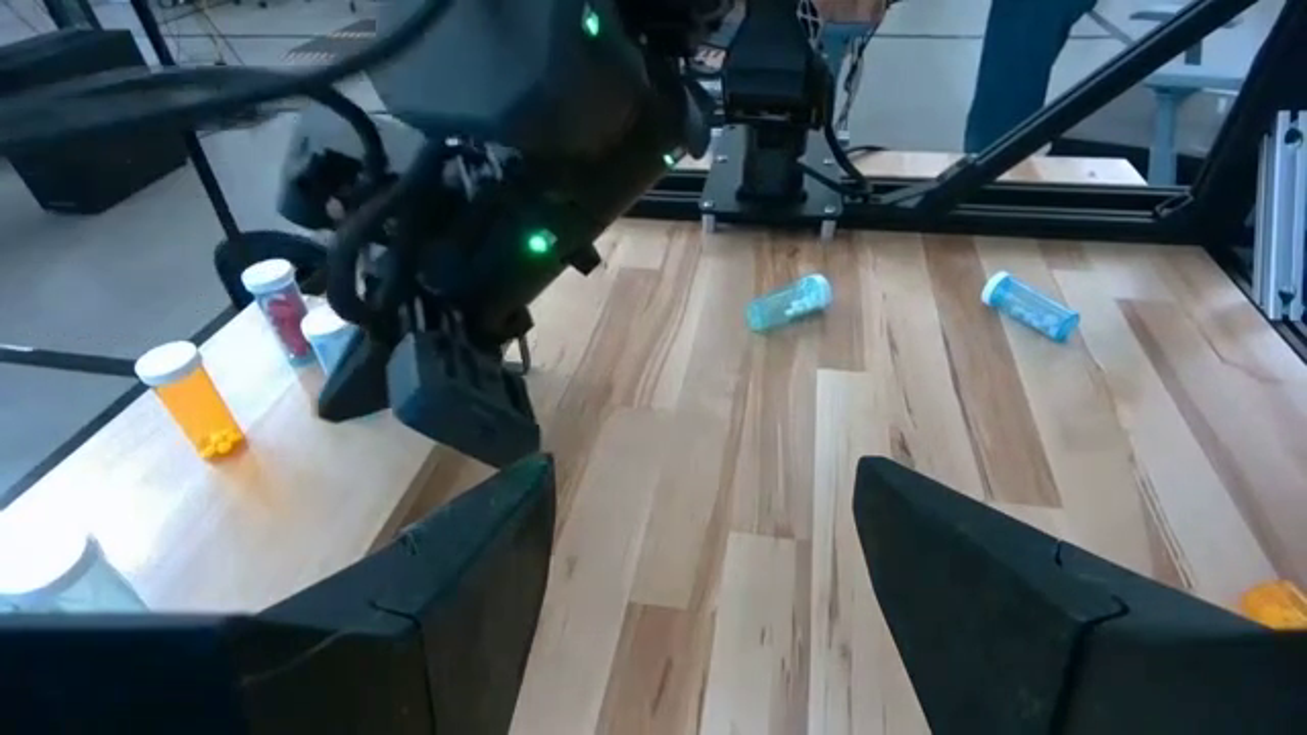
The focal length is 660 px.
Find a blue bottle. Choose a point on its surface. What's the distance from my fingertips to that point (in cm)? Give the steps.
Where the fingertips would meet: at (719, 488), depth ~ 11.0 cm
Blue bottle: at (1009, 297), depth ~ 47.8 cm
Forward = object depth - fingertip depth = 47.8 - 11.0 = 36.8 cm
Right of the fingertips ~ 24.6 cm
Down from the fingertips ~ -7.4 cm
Distance = sqrt(forward**2 + right**2 + down**2) = sqrt(36.8**2 + 24.6**2 + (-7.4)**2) = 44.9 cm
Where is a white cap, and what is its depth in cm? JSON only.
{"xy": [170, 360], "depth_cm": 31.8}
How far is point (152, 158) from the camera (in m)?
2.824
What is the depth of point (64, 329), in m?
2.089
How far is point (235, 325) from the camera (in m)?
0.444
